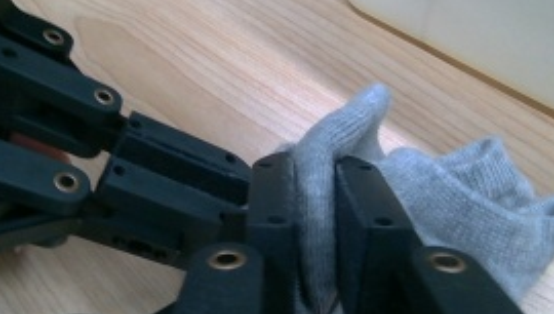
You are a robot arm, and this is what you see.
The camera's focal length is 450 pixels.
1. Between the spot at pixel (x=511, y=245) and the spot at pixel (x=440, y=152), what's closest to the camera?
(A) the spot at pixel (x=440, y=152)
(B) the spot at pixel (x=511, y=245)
B
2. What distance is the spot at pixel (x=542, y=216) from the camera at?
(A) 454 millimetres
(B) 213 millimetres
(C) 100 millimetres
C
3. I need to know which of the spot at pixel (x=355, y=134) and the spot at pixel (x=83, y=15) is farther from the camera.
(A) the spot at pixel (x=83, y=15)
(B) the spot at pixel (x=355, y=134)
A
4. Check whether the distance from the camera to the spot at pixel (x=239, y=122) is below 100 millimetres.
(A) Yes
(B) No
B
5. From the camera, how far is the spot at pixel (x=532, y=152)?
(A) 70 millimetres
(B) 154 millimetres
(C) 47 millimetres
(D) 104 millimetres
B
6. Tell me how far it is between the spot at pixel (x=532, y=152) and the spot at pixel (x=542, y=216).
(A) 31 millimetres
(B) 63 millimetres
B
